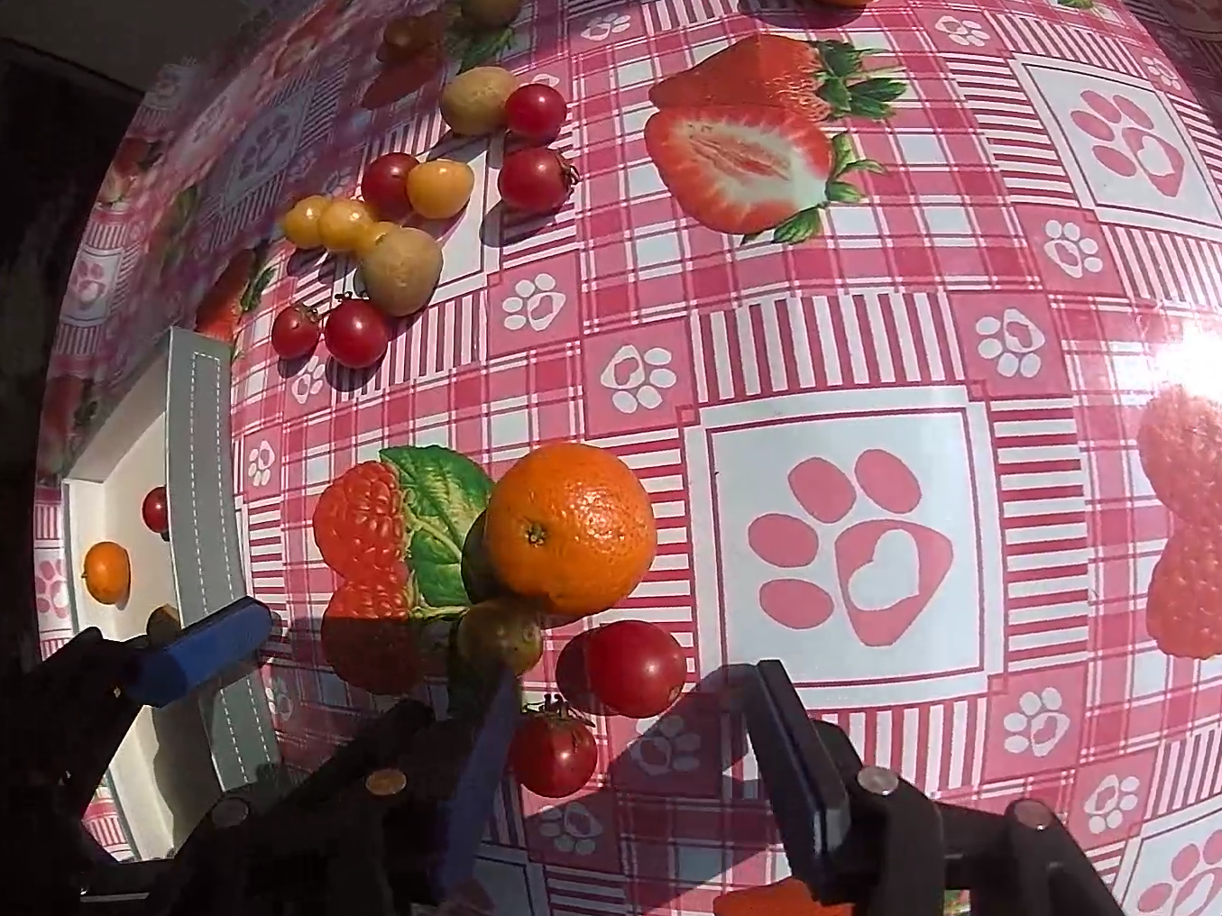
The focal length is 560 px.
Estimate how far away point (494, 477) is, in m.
0.15
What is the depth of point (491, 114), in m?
0.14
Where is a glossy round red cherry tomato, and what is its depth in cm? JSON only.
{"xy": [553, 755], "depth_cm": 12.7}
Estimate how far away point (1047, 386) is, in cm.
10.5
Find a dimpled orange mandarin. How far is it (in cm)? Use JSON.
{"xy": [571, 526], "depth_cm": 11.0}
